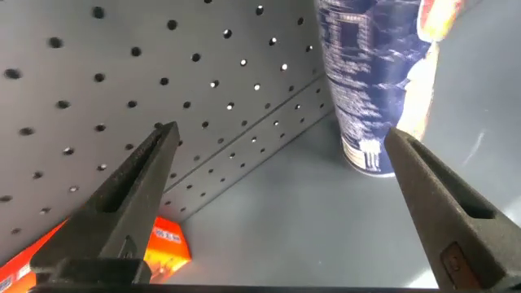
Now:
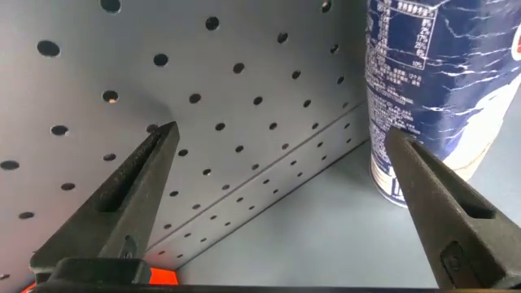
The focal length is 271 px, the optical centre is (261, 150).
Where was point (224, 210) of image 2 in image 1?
[219, 164]
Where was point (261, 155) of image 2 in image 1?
[247, 114]
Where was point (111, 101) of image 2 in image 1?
[134, 57]
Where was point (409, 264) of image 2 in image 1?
[371, 199]
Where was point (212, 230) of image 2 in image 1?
[210, 185]
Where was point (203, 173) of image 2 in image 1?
[202, 126]
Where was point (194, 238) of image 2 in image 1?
[195, 191]
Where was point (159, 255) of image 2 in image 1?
[165, 205]
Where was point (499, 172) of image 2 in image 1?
[442, 123]
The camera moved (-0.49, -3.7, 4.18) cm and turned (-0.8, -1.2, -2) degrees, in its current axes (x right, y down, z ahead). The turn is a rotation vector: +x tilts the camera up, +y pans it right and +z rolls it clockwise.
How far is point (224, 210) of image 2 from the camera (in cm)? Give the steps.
In image 1: (219, 164)
Lens distortion: small
Corrected for the turn = (219, 164) rotated by (0.8, 1.2, 2) degrees = (224, 159)
Parallax in y = 159 - 210 = -51 px
Pixels from centre = 159 - 150 = 9 px
Depth = (focal length × move down - pixels from centre × move ahead) / parallax = (271 × (-3.7) - 9 × 4.18) / (-51) = (-1002.7 - 37.62) / (-51) = -1040.32 / (-51) = 20.4 cm
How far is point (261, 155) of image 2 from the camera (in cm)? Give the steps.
In image 1: (247, 114)
Lens distortion: small
Corrected for the turn = (247, 114) rotated by (0.8, 1.2, 2) degrees = (254, 110)
Parallax in y = 110 - 155 = -45 px
Pixels from centre = 110 - 150 = -40 px
Depth = (focal length × move down - pixels from centre × move ahead) / parallax = (271 × (-3.7) - (-40) × 4.18) / (-45) = (-1002.7 - (-167.2)) / (-45) = -835.5 / (-45) = 18.6 cm
